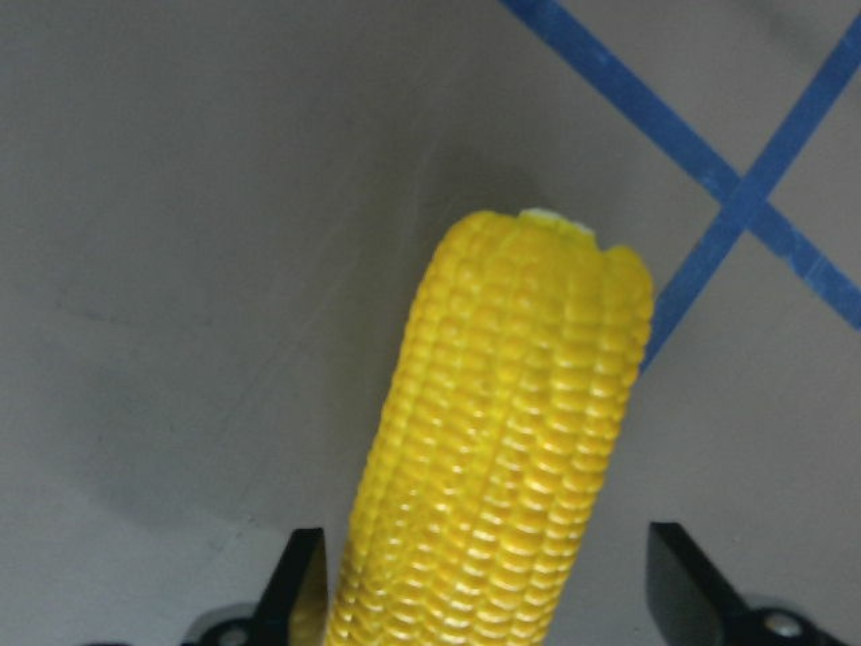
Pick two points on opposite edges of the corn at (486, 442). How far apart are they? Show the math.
True size ≈ 4.8 cm
Edge pixels: (382, 412), (602, 476)
Size in the image = √((602 - 382)² + (476 - 412)²) = 229 px
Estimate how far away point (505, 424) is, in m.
0.12
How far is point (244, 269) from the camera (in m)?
0.15
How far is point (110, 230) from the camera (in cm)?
14.1
